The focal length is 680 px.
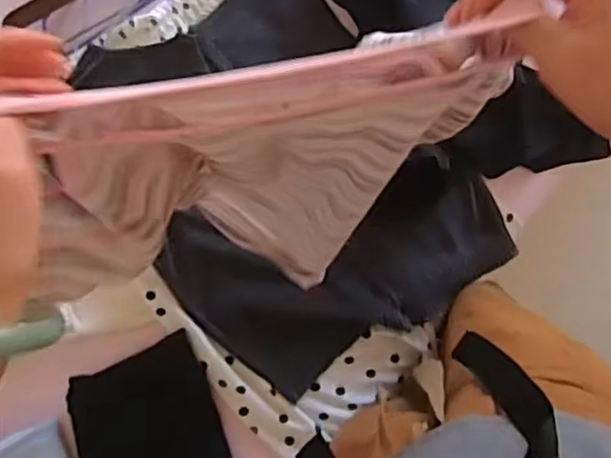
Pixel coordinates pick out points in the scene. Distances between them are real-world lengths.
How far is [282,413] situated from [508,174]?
40.6cm

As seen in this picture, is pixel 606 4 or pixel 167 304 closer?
pixel 606 4

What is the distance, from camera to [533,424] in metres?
0.447

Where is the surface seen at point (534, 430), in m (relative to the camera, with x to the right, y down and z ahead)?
(0.147, 0.126, 0.443)

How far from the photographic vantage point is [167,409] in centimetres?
87.4

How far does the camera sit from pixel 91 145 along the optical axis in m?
0.364

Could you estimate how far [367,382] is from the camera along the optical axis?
88.1 centimetres

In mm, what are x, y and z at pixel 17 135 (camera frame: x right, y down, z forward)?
(-121, -42, 303)

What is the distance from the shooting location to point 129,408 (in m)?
0.875

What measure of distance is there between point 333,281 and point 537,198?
0.961 ft

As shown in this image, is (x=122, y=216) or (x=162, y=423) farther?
(x=162, y=423)

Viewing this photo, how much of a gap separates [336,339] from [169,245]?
234 mm

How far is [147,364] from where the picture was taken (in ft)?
2.871

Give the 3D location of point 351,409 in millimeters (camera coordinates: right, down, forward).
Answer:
(62, 217, 879)

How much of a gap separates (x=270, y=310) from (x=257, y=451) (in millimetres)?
166

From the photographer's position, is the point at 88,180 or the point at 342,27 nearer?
the point at 88,180

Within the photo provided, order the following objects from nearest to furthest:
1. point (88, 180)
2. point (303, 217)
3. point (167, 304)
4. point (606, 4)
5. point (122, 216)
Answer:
point (606, 4)
point (88, 180)
point (122, 216)
point (303, 217)
point (167, 304)

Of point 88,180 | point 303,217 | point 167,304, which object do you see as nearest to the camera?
point 88,180

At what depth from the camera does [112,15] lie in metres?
0.857

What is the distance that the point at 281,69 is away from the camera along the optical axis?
340 mm

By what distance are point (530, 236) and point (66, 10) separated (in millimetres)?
1108

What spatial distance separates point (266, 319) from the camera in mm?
869

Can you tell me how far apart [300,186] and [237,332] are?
0.321m
